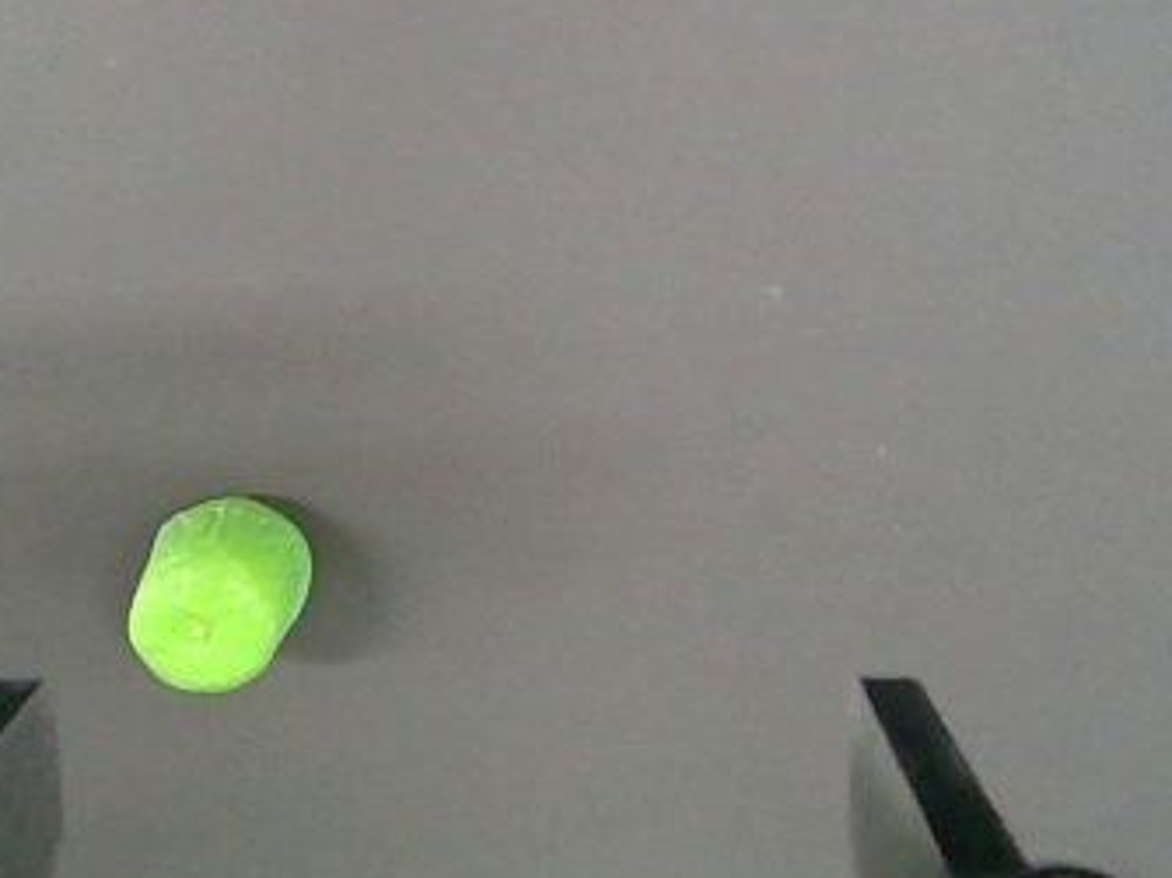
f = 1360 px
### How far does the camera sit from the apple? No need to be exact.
55 centimetres.

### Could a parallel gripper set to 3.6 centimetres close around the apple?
No.

